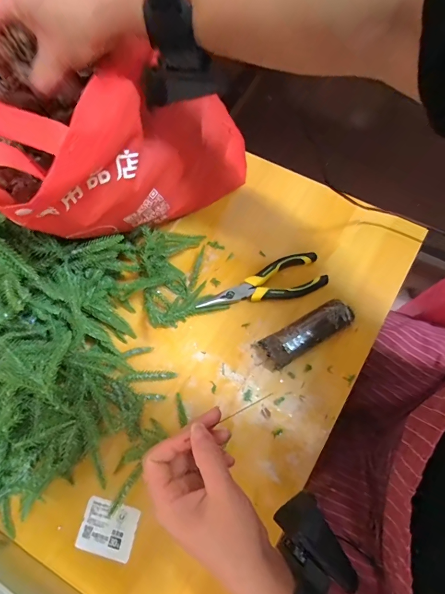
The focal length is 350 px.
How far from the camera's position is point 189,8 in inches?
9.41

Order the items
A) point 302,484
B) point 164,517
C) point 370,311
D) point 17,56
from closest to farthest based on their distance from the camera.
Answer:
point 164,517 < point 17,56 < point 302,484 < point 370,311

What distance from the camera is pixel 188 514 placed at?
0.778 feet

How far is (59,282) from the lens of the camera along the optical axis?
38.9 cm

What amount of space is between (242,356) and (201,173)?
24.3cm

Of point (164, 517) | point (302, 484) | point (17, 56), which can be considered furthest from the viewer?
point (302, 484)

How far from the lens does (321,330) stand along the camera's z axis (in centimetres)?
39.5

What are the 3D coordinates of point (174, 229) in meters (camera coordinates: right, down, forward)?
(-0.068, -0.096, 0.487)

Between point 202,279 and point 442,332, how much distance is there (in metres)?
0.337

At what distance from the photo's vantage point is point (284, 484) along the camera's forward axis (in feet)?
1.188

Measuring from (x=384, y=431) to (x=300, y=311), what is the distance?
0.625ft

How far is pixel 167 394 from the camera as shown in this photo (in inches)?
15.80

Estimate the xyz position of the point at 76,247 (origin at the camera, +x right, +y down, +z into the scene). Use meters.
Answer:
(-0.166, -0.056, 0.391)

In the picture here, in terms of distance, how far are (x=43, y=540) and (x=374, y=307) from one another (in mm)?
457

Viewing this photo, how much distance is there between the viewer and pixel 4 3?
0.263 meters

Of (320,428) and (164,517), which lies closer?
(164,517)

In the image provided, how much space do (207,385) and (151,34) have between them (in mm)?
333

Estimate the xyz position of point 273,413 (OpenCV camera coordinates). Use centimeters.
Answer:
(5.7, 13.1, 38.7)

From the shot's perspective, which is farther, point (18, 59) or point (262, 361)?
point (262, 361)

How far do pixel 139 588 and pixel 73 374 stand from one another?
0.229 meters

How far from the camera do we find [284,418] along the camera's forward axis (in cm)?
38.4

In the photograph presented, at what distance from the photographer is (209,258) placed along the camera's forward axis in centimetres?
46.2

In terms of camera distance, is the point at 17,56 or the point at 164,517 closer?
the point at 164,517
